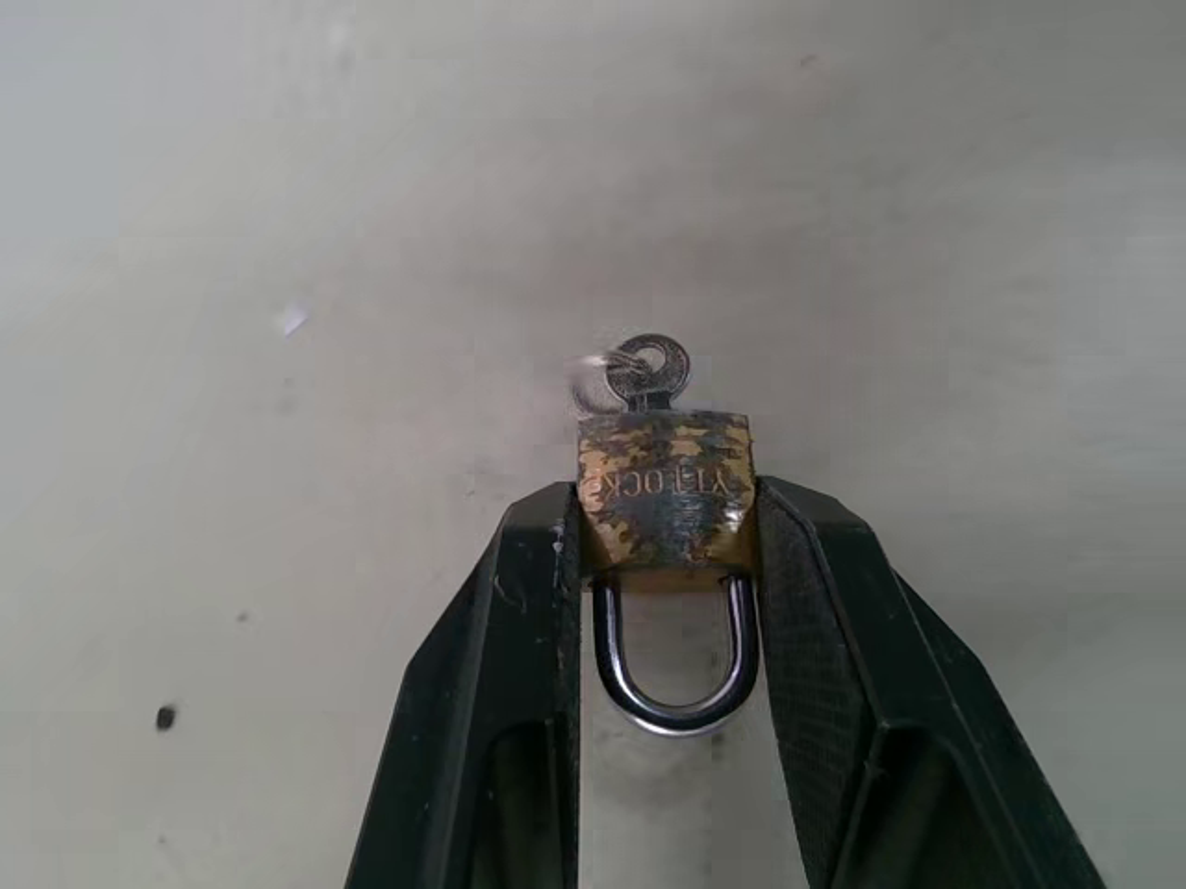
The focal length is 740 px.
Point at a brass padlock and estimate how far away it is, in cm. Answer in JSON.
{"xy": [664, 476], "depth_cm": 9.0}
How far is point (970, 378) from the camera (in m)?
0.120
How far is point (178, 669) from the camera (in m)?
0.104
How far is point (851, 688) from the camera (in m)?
0.061
